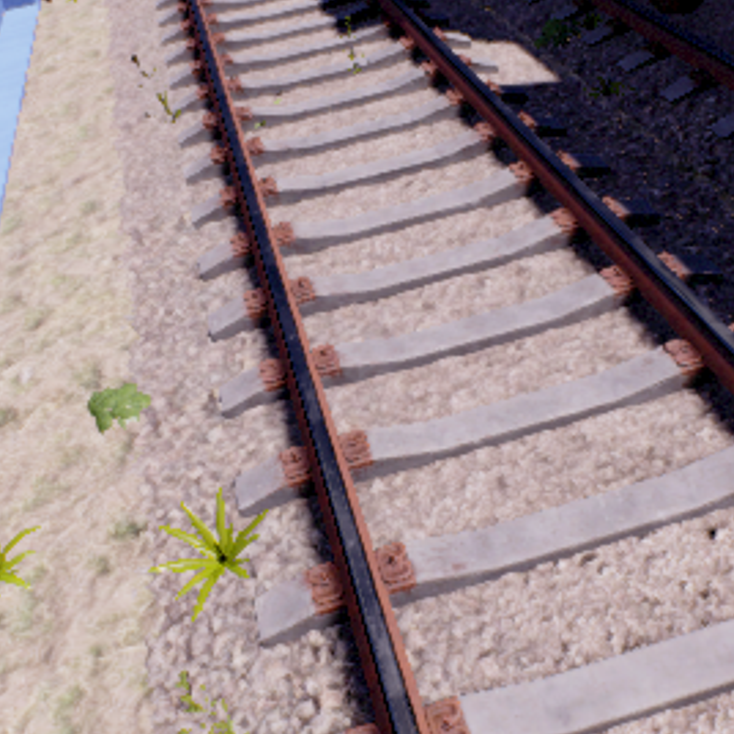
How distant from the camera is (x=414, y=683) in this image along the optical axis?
338 cm

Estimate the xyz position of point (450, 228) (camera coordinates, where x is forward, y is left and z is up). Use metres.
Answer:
(6.16, -0.59, 0.98)

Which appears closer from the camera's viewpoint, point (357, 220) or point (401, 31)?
point (357, 220)

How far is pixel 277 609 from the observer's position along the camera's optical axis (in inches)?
150

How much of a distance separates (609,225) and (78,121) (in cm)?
611

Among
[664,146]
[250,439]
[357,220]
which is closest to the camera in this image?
[250,439]

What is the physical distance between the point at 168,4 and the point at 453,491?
372 inches

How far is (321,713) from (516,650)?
82 cm

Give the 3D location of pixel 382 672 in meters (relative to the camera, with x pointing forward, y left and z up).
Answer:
(3.24, -0.06, -1.12)

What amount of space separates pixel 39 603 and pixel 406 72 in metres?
5.88

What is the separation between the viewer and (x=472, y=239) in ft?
19.8

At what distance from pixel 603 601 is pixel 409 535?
0.91 m

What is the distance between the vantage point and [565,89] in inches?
309

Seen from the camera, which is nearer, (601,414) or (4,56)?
(601,414)

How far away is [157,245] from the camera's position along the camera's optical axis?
22.1 feet

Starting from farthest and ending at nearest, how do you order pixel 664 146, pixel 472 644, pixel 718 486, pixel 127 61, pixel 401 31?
pixel 127 61, pixel 401 31, pixel 664 146, pixel 718 486, pixel 472 644

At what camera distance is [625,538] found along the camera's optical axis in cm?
391

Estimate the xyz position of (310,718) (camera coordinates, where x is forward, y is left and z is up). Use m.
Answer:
(3.49, 0.22, -1.39)

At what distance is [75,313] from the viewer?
6236mm

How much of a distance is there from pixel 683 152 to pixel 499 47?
2884 millimetres

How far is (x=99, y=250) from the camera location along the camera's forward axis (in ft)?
22.6

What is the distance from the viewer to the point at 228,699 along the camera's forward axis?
3.65m

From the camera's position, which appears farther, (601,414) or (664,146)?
(664,146)
